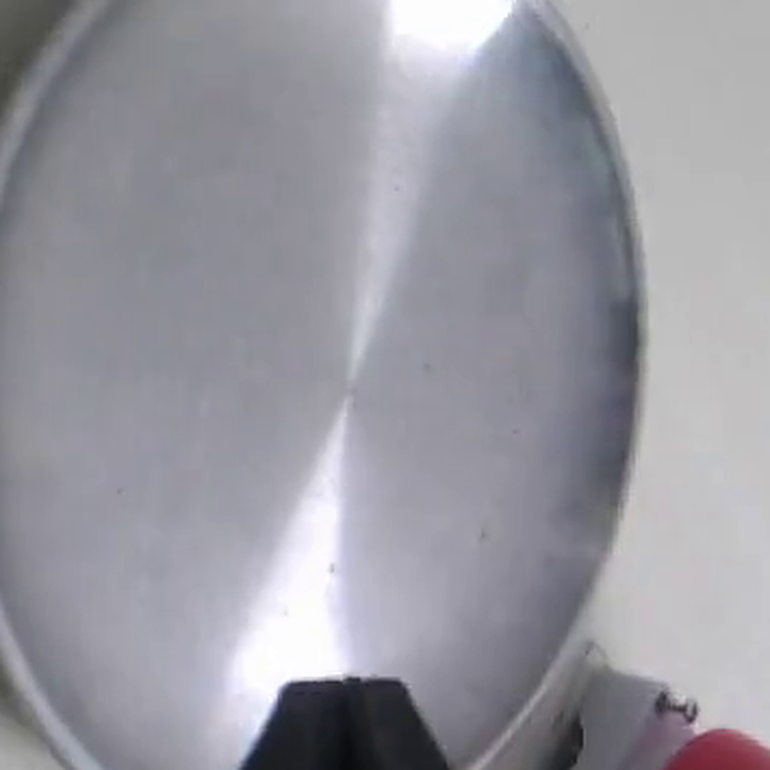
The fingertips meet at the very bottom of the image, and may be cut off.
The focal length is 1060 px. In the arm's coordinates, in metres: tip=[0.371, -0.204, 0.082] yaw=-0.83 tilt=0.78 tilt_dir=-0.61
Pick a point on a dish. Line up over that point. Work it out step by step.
Dish: at (300, 369)
Spot straight below the gripper: (11, 592)
Gap right in the image ≈ 0.076 m
Gap up in the image ≈ 0.030 m
Image right, in the arm's axes = (cos(yaw), sin(yaw)) = (cos(-0.83), sin(-0.83)) = (0.675, -0.738)
Image up, in the arm's axes = (-sin(yaw), cos(yaw)) = (0.738, 0.675)
Move = gap right * image right + gap up * image up = 0.076 * (0.675, -0.738) + 0.030 * (0.738, 0.675) = (0.073, -0.036) m
New position = tip + move = (0.371, -0.204) + (0.073, -0.036) = (0.444, -0.240) m
Length of the move = sqrt(0.073^2 + (-0.036)^2) = 0.081 m
Lined up to begin with (within 0.02 m)? 0.081 >= 0.02, so no
